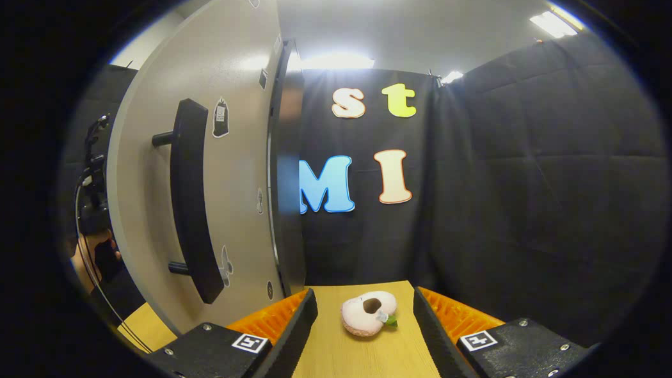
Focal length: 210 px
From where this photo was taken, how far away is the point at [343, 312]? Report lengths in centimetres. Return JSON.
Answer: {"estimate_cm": 50.1}
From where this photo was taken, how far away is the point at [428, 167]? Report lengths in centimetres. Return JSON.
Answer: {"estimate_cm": 95.7}
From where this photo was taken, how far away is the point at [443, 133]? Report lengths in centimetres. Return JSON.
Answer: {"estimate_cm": 92.8}
